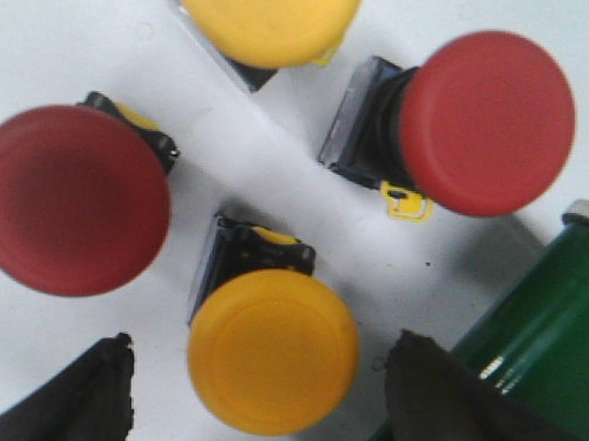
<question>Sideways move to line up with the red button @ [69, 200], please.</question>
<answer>Just about 37 mm to the left.</answer>
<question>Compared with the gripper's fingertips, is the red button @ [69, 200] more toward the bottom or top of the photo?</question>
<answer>The red button @ [69, 200] is closer to the top edge than the gripper's fingertips.</answer>
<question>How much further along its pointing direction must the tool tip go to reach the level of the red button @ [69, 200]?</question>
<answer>Something like 10 mm.</answer>
